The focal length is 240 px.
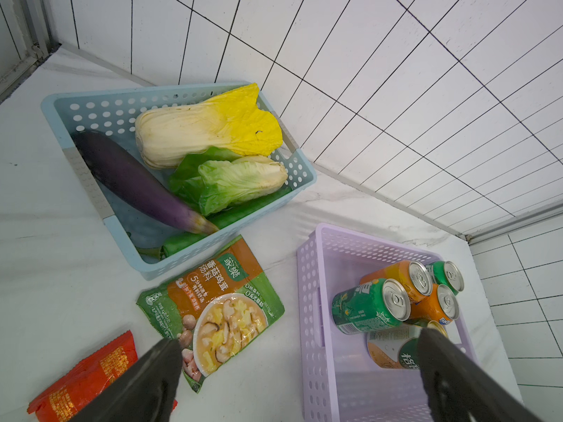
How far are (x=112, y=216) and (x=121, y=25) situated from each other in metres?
0.31

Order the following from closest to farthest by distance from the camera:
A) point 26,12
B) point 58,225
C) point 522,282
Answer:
point 58,225 → point 26,12 → point 522,282

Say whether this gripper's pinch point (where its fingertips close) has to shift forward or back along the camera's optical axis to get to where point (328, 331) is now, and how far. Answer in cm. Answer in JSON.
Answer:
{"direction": "forward", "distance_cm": 20.0}

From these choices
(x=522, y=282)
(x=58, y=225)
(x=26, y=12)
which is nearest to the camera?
(x=58, y=225)

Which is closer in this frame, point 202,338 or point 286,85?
point 202,338

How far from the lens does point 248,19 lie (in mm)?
356

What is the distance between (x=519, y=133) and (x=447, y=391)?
0.63m

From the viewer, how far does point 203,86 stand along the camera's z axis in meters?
0.36

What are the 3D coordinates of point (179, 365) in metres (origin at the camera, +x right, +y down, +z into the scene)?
(-0.041, 0.059, 0.096)

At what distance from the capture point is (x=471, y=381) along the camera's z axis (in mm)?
65

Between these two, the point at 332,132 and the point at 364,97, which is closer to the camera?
the point at 364,97

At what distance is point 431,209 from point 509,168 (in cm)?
19.8

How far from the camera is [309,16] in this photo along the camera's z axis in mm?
350

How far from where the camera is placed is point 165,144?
1.014ft

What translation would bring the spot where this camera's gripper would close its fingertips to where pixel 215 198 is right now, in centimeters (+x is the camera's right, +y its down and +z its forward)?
(-8.3, -6.5, 20.1)

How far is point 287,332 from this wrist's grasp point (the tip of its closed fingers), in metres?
0.29

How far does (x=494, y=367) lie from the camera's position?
581mm

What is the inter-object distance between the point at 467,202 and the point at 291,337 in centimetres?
63.4

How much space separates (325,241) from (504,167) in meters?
0.50

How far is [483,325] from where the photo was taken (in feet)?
2.04

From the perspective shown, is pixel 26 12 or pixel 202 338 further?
pixel 26 12

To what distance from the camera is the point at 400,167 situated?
582mm

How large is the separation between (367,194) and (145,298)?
51.8 cm

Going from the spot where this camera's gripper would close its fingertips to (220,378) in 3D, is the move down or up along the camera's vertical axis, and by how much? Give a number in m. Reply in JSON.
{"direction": "down", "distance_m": 0.141}

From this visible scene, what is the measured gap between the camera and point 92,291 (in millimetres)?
265

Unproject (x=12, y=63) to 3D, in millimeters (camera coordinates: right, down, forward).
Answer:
(-377, -193, 340)

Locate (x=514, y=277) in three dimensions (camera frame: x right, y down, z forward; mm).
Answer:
(680, 182, 676)
